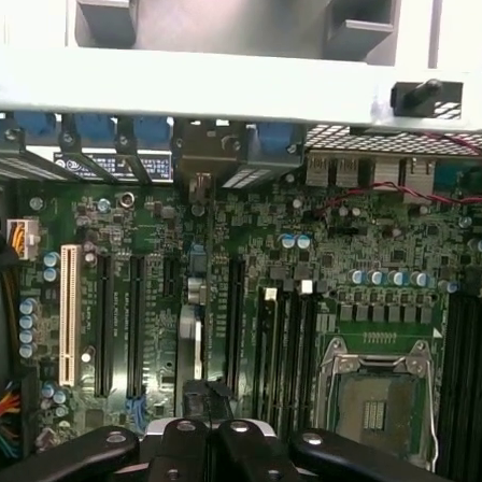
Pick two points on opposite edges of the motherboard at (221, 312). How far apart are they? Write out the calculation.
True size ≈ 27.1 cm
Edge pixels: (21, 303), (447, 324)
Size in the image = √((447 − 21)² + (324 − 303)²) = 427 px
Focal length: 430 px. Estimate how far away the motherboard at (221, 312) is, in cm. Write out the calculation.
Depth = focal length × true size ÷ size in the image = 430 × 27.1 ÷ 427 = 27.3 cm
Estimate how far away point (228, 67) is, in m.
0.112
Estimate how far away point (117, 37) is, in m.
0.260
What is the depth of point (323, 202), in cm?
26.4
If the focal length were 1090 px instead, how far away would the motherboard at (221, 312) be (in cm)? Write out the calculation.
Depth = focal length × true size ÷ size in the image = 1090 × 27.1 ÷ 427 = 69.2 cm
